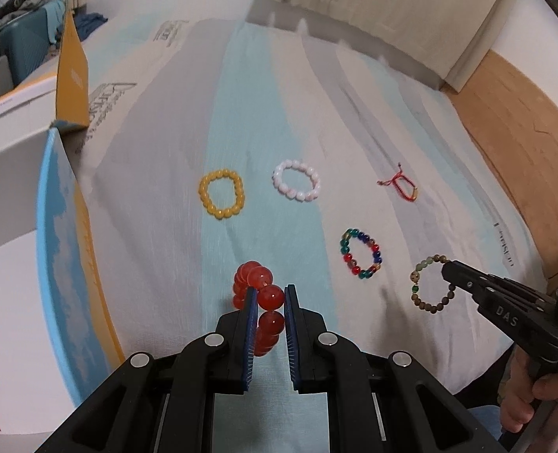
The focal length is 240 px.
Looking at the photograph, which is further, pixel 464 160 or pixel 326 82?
pixel 464 160

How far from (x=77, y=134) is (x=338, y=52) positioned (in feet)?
3.404

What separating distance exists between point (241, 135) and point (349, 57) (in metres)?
0.873

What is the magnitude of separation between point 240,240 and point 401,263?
226mm

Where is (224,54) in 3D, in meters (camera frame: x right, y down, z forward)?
(-0.155, -0.515, 0.572)

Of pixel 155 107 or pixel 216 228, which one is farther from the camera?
pixel 155 107

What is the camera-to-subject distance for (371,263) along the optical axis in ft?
0.958

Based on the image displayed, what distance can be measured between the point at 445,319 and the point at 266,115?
1.530 ft

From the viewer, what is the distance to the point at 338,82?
26.47 inches

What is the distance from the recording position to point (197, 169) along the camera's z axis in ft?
0.956

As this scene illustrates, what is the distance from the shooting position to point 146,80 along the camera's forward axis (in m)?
0.401

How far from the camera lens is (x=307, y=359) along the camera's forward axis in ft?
0.230

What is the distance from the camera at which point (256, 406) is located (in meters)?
0.171

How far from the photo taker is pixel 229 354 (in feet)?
0.232

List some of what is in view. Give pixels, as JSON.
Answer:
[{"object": "red bead bracelet", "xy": [260, 294]}]

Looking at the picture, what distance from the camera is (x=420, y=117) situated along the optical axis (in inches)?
31.03

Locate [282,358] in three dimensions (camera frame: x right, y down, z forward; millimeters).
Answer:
(5, 124, 203)
